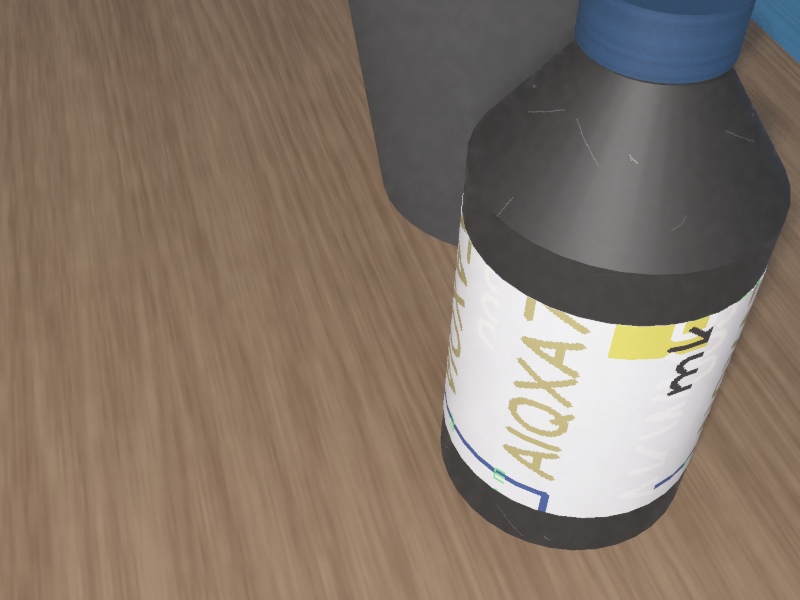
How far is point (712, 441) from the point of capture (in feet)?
0.886

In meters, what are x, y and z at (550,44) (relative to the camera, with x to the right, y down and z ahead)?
(0.039, -0.065, 0.251)

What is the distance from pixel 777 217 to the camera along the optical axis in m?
0.187

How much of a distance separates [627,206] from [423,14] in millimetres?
104

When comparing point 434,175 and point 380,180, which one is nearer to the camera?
point 434,175

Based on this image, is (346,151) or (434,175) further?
(346,151)

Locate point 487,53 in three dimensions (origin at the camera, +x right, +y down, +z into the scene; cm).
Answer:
(2.3, -6.4, 25.6)

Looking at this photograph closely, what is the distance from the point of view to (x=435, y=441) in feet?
0.878

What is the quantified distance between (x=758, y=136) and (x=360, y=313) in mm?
145

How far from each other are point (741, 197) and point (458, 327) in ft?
0.232

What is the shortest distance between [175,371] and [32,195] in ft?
0.326

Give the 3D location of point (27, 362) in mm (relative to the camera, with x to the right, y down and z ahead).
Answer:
(-108, 18, 283)

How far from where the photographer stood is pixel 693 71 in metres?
0.168

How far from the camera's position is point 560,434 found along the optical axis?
214 mm

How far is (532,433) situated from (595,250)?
5.5 centimetres

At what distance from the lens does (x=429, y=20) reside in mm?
256

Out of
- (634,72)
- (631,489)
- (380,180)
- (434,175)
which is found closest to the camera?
(634,72)

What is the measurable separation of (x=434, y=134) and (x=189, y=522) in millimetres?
129

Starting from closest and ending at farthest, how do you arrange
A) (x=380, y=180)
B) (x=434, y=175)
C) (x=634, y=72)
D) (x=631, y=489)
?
(x=634, y=72)
(x=631, y=489)
(x=434, y=175)
(x=380, y=180)

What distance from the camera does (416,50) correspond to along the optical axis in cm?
26.7

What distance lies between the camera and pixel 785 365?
0.291 meters

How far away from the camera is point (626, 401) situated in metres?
0.203
